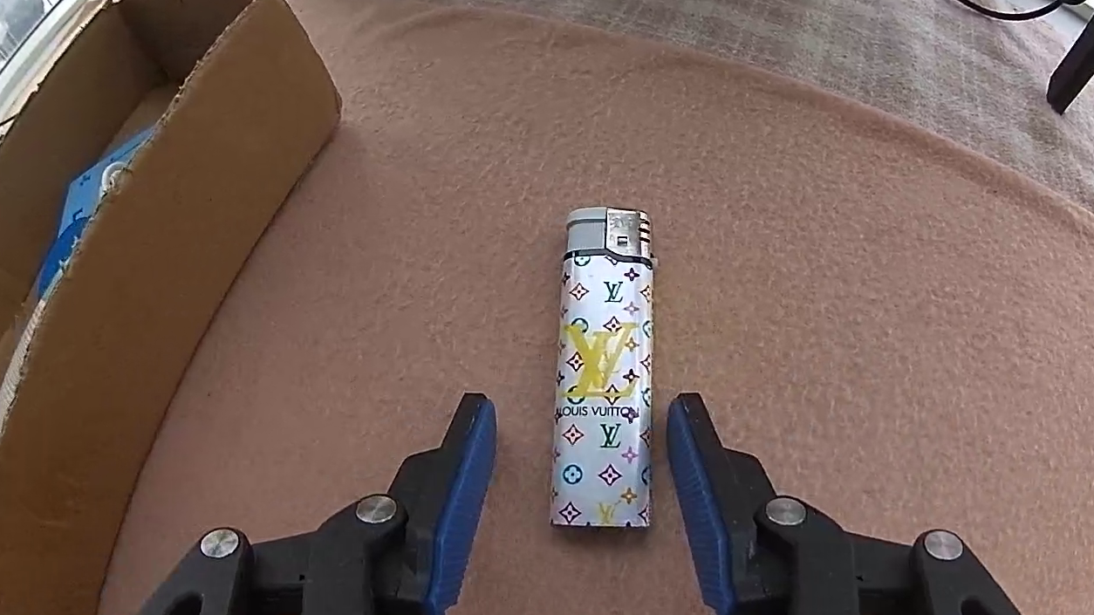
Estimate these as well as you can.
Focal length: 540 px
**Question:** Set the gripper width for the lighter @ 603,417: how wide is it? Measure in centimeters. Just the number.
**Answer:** 2.1

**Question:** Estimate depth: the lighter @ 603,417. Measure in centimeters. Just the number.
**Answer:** 11.3

